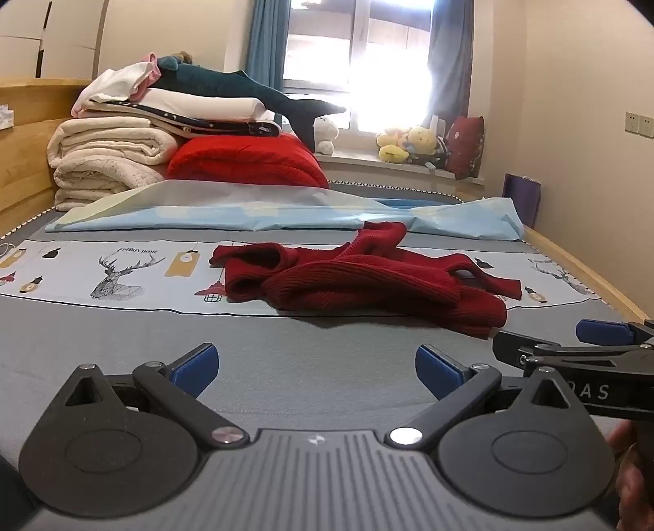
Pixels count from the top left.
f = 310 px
Query: Point to the dark red knit sweater, then give the depth in mm.
Result: (x=368, y=278), 482mm
Query: Can you see whether the bed seen at (x=286, y=368) or the surface at (x=484, y=382) is farther from the camera?
Result: The bed seen at (x=286, y=368).
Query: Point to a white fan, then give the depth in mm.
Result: White fan not found.
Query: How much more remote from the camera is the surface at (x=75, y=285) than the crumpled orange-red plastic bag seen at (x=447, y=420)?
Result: Not in this picture.
